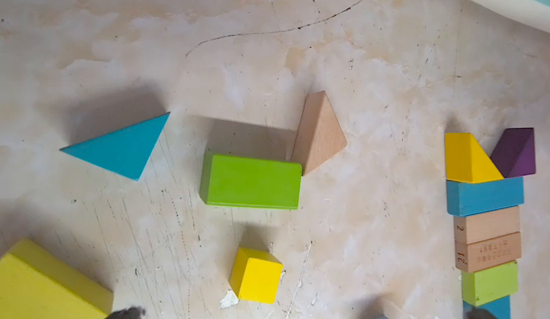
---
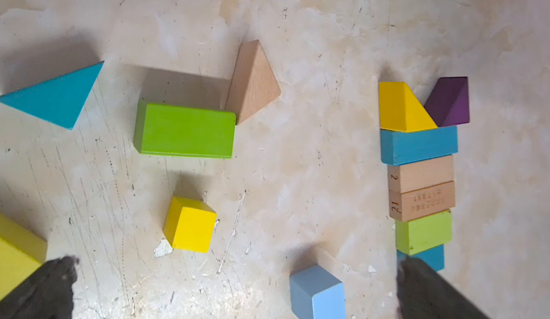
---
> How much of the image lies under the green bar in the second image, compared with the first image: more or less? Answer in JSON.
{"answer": "more"}
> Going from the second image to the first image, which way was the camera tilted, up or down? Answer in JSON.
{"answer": "up"}
